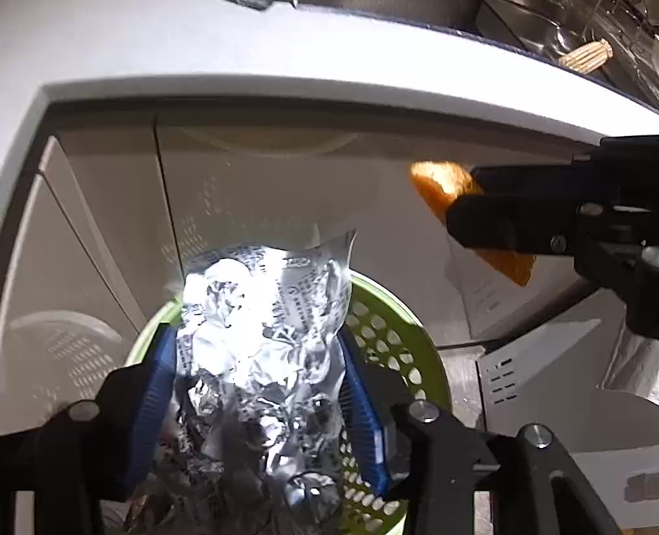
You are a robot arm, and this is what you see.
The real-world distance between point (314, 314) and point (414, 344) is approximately 23.8 centimeters.
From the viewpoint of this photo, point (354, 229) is 42.0 centimeters away.
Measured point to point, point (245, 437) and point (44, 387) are 20.8 centimeters apart.
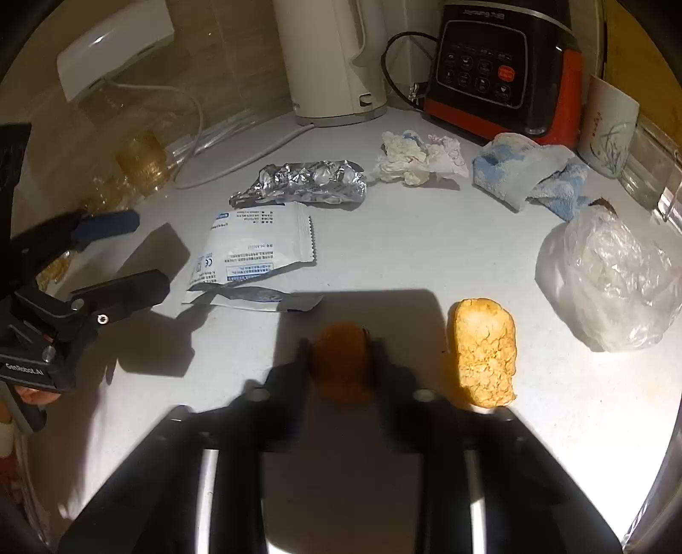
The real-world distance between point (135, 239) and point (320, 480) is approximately 31.9 centimeters.
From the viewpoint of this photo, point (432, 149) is 19.1 centimeters away.
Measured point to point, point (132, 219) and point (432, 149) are 24.7 centimeters apart.
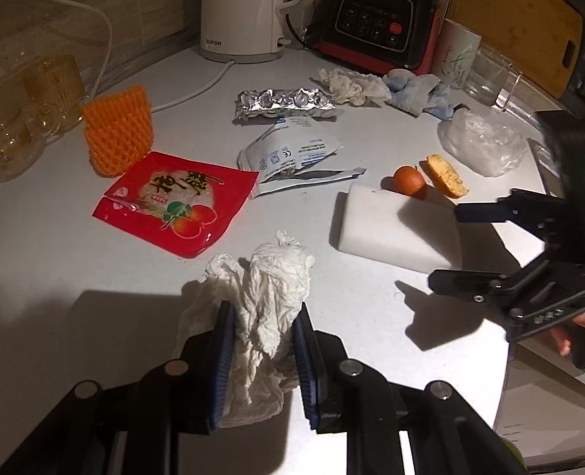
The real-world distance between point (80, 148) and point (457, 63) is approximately 64.7 centimeters.
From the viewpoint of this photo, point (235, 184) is 24.1 centimeters away.
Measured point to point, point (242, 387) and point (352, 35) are 50.9 centimeters apart.
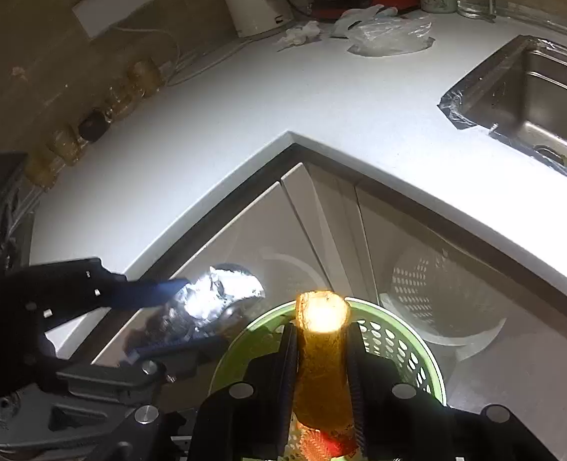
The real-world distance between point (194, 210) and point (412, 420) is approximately 27.3 centimeters.
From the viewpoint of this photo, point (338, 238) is 46.6 centimeters away.
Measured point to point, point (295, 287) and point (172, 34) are 70.6 centimeters apart.
